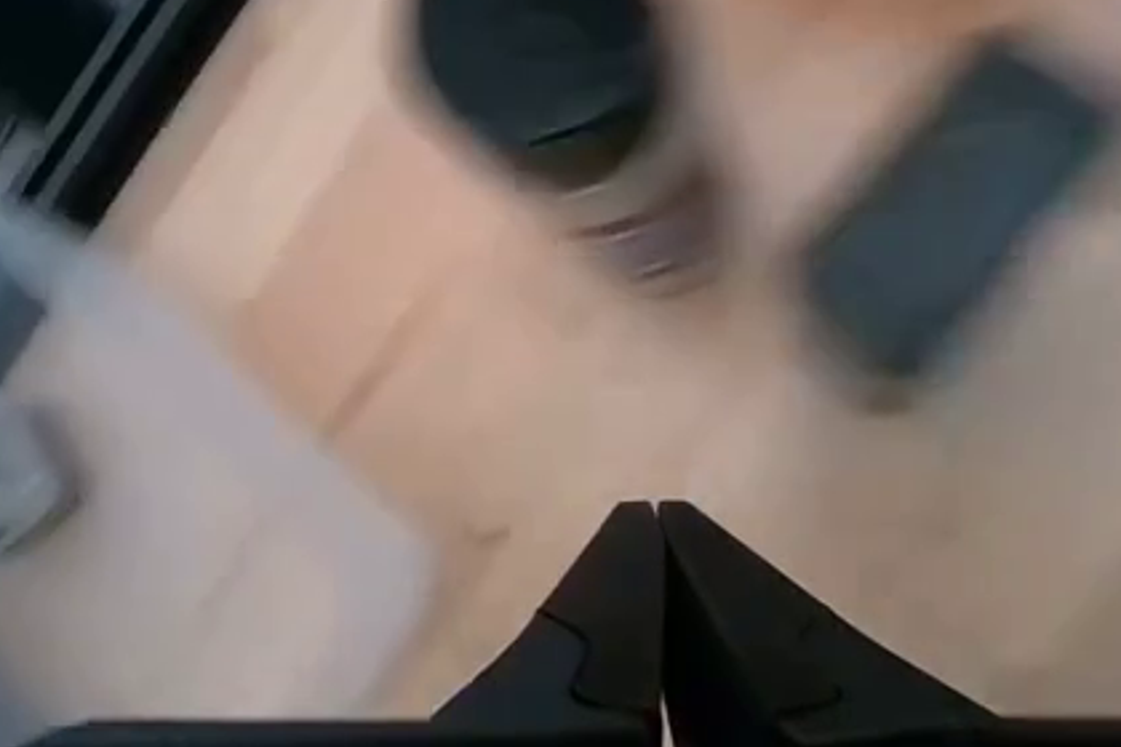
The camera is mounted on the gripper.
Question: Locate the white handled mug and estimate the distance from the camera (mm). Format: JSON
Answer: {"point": null, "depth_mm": null}

